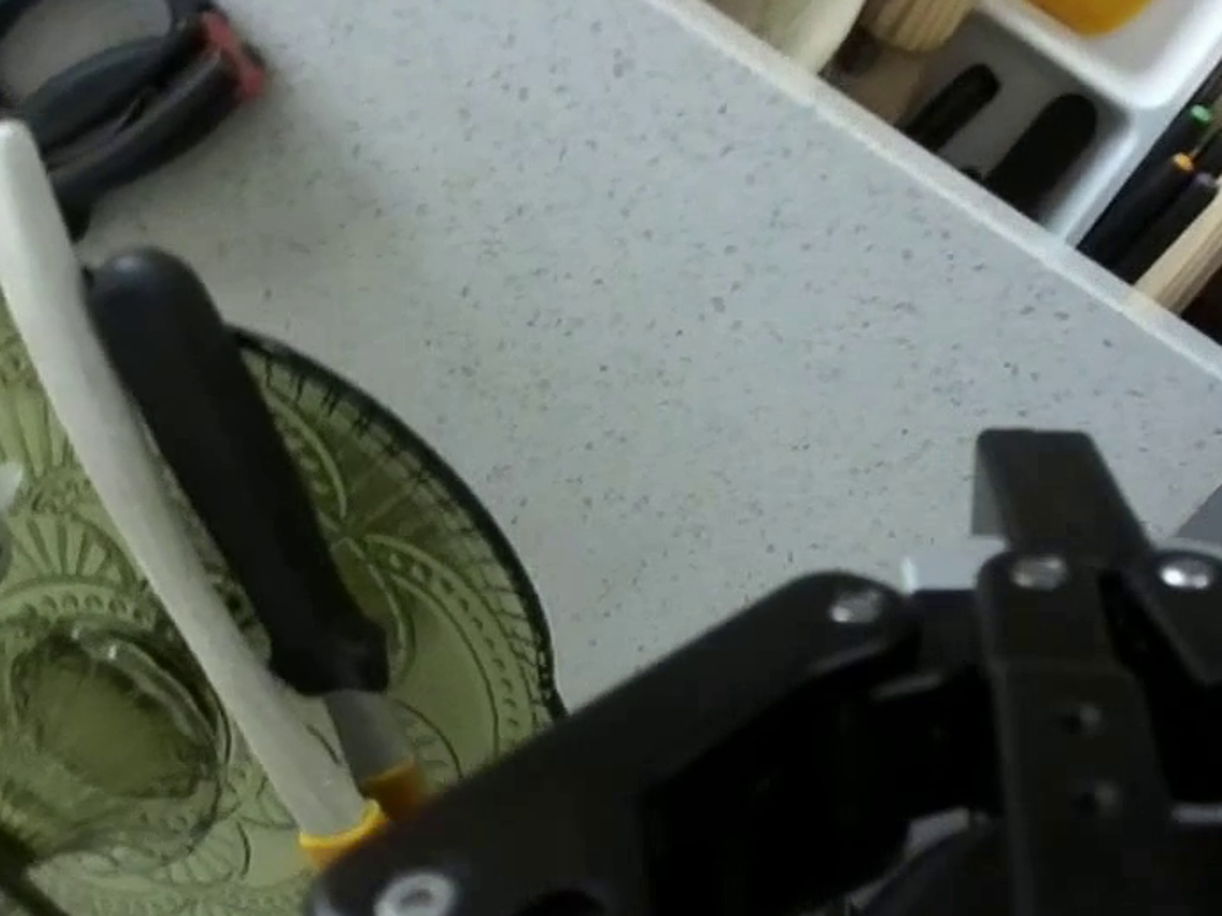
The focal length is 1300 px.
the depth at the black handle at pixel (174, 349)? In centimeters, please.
32.2 centimeters.
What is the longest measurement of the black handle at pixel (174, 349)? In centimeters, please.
13.2 centimeters.
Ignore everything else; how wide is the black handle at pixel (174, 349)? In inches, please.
1.1 inches.
